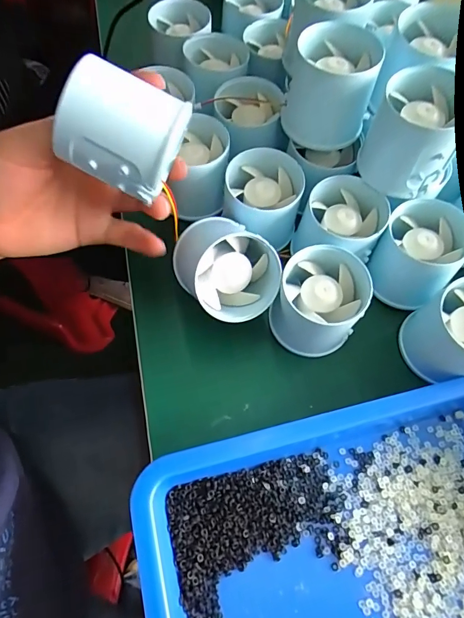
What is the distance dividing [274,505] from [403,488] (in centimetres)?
7.5

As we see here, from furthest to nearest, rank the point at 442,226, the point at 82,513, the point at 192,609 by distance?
the point at 82,513 → the point at 442,226 → the point at 192,609

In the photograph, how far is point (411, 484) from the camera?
23.2cm

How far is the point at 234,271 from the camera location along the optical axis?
0.782 ft

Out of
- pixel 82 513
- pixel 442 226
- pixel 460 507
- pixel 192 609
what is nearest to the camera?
pixel 192 609

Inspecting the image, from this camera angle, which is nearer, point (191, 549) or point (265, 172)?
point (191, 549)

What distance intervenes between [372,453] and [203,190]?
0.20 meters

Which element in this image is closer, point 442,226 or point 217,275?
point 217,275

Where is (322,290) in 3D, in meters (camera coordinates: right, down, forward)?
(0.053, -0.011, 0.238)

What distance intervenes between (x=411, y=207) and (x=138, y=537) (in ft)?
0.82

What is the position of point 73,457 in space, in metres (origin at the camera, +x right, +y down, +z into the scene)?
(-0.150, 0.140, 0.384)

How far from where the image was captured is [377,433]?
0.801 ft

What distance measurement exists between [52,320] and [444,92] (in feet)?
2.92

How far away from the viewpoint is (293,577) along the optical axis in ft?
0.69

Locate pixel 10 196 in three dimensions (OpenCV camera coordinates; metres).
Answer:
(-0.120, -0.061, 0.221)

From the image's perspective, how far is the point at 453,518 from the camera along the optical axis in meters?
0.23

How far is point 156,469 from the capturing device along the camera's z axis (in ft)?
0.69

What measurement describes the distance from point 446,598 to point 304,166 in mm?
261

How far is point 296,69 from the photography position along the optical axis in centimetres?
25.9

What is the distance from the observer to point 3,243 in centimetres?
23.8

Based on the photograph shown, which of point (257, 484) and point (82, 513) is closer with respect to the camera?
point (257, 484)

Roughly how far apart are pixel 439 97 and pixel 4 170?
0.25 meters

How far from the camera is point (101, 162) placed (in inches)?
7.69
